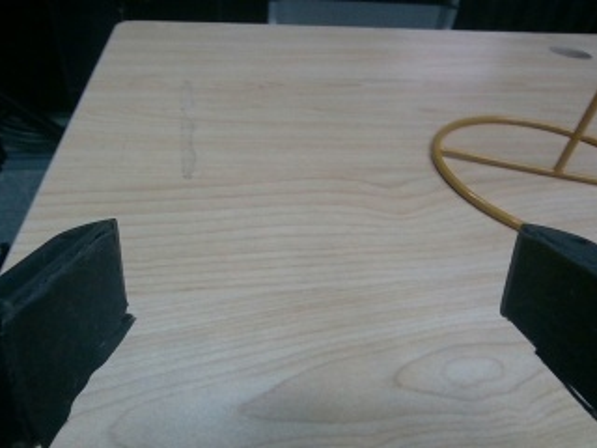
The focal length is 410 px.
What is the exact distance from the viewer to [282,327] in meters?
0.165

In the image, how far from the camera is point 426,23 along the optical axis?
1.797 m

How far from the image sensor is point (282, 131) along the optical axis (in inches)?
11.56

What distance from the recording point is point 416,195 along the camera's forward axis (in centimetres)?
24.7

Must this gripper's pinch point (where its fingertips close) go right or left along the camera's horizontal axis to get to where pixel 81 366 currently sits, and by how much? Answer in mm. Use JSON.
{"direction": "left", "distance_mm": 43}

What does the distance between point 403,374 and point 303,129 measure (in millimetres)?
194

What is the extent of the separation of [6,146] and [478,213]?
1.405 m

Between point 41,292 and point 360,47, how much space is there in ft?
1.562

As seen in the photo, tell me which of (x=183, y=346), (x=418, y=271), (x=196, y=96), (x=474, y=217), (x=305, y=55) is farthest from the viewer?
(x=305, y=55)

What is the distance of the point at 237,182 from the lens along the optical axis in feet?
0.785

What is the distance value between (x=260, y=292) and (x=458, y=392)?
86 millimetres

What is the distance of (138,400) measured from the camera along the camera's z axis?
0.444 feet

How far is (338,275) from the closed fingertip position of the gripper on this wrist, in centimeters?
7.9

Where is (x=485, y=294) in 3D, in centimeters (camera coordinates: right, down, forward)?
(8.6, 3.2, 19.0)

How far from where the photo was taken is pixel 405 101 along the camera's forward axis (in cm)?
35.6

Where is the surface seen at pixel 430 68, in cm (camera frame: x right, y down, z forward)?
(13.8, -16.4, 43.3)

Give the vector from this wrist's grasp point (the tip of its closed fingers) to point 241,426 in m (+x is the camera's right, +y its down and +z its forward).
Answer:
(-0.022, 0.060, 0.019)

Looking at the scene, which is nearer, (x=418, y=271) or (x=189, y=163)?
(x=418, y=271)

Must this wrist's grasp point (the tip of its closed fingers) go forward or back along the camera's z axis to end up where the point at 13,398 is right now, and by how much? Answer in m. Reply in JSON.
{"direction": "back", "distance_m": 0.059}

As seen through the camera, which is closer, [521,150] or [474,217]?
[474,217]

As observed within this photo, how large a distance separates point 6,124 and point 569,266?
1.488 metres

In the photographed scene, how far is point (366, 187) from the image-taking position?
0.247 metres

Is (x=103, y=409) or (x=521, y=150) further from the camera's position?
(x=521, y=150)

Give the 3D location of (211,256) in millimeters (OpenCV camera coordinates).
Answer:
(-41, 16, 191)

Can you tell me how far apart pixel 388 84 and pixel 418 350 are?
0.944 ft

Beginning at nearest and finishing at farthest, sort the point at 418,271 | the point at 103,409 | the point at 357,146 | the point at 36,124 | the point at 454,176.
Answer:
1. the point at 103,409
2. the point at 418,271
3. the point at 454,176
4. the point at 357,146
5. the point at 36,124

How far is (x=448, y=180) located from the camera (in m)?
0.259
